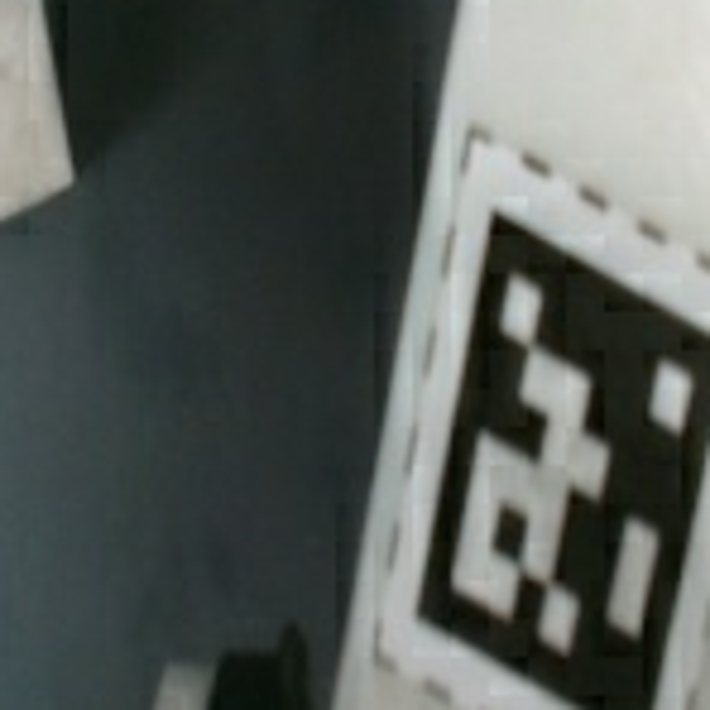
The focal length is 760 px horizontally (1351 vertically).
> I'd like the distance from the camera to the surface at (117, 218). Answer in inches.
~5.4 in
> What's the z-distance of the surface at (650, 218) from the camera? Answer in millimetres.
~64 mm
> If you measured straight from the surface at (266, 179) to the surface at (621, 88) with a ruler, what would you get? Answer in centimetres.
~8.1 cm
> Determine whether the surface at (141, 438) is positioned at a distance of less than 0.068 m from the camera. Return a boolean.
false
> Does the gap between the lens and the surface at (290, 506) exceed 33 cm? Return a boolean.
false
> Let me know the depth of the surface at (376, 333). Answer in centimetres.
~13.7 cm
